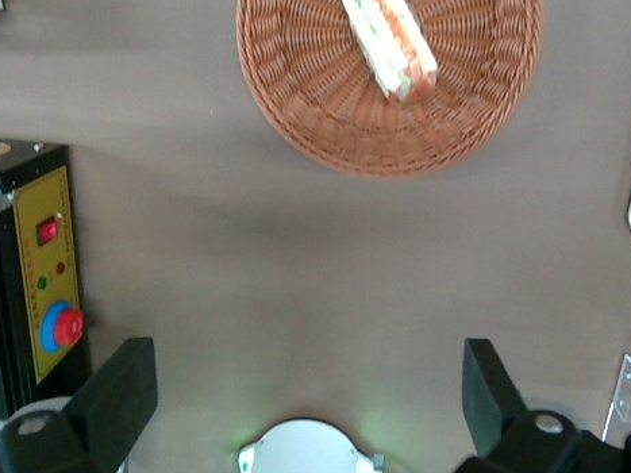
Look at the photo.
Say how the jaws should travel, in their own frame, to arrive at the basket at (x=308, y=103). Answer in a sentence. The fingertips need to go 3 cm to the left, 7 cm up and 42 cm forward.
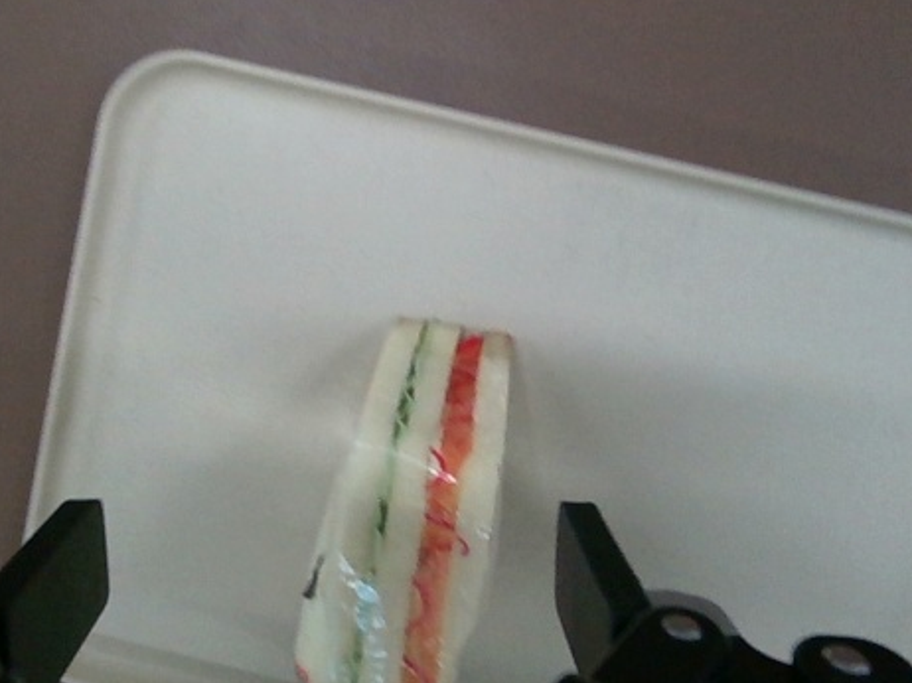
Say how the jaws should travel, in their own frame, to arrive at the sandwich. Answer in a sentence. The fingertips need to go 2 cm to the right, 4 cm down and 7 cm forward.
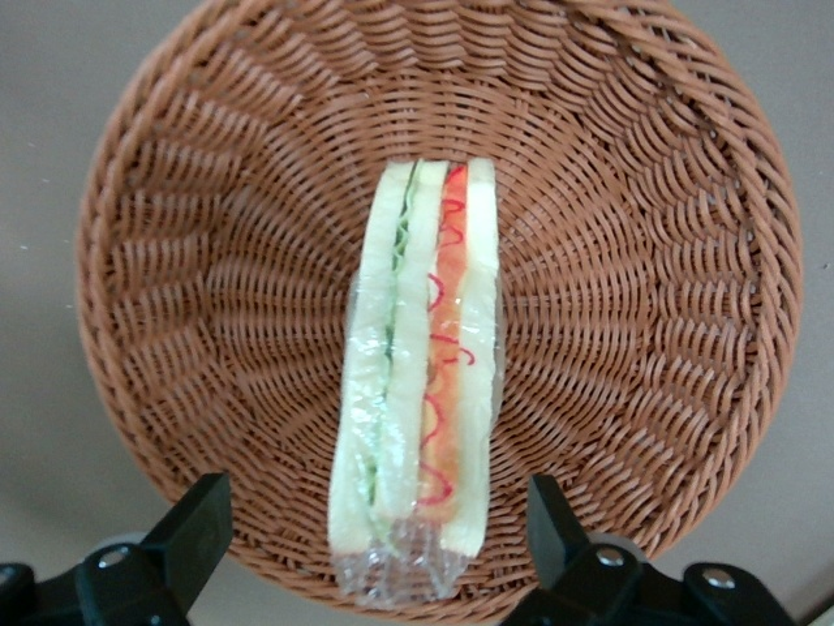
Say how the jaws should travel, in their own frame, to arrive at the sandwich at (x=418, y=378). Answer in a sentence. The fingertips need to go 1 cm to the right, 3 cm up and 0 cm forward.
